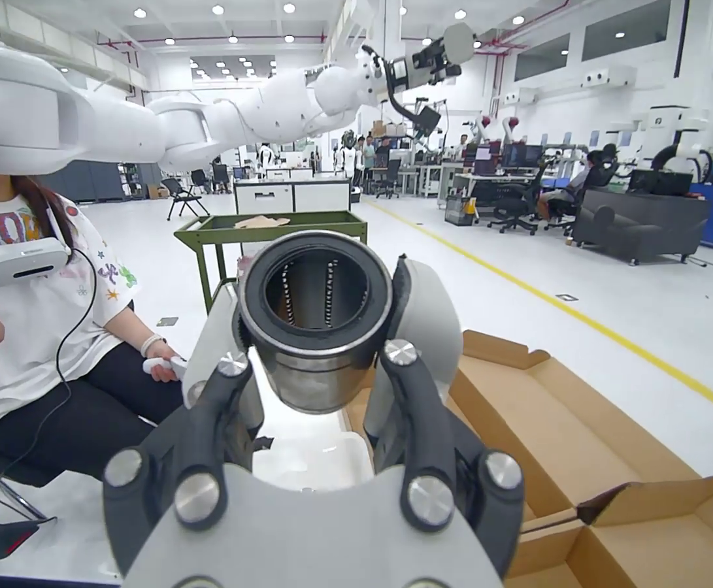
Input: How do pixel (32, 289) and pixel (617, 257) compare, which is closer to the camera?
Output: Pixel (32, 289)
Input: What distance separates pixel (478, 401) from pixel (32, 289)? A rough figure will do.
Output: About 3 ft
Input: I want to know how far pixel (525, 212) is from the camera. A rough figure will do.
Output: About 12 ft
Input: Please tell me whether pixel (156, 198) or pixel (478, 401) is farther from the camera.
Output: Pixel (156, 198)
